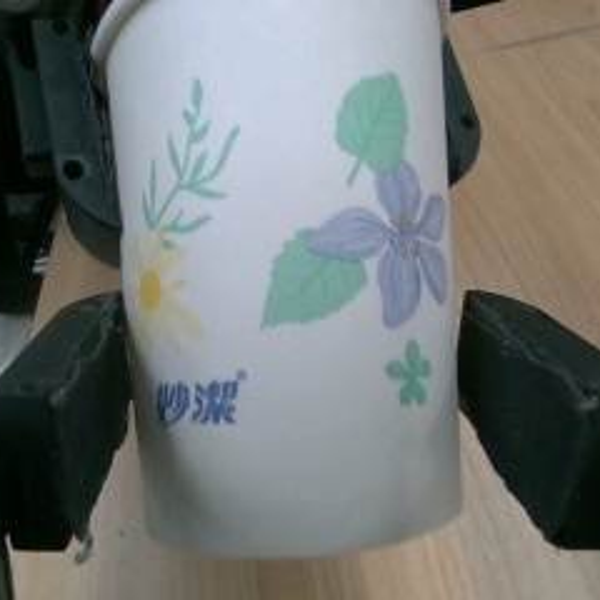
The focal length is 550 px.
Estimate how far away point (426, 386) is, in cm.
7.6
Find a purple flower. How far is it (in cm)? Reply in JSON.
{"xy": [353, 236], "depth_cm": 7.2}
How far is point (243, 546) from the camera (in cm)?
7.6
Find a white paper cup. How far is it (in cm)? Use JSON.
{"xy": [278, 106], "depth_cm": 7.2}
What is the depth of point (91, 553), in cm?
20.9
